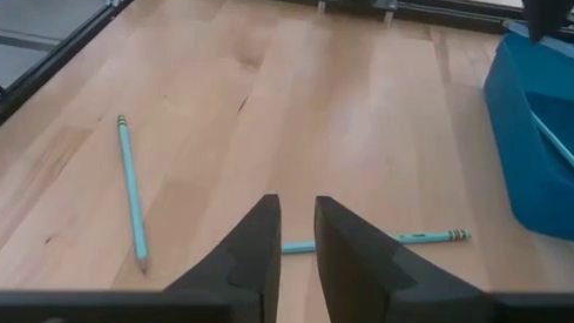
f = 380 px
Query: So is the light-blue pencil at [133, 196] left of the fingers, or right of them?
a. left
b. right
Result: a.
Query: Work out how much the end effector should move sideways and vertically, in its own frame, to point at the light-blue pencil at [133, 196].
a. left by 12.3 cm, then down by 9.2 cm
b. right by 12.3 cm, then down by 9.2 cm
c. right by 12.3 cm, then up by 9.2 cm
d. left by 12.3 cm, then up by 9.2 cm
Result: a.
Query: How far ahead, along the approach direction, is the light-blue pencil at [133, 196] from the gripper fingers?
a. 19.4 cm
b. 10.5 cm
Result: a.
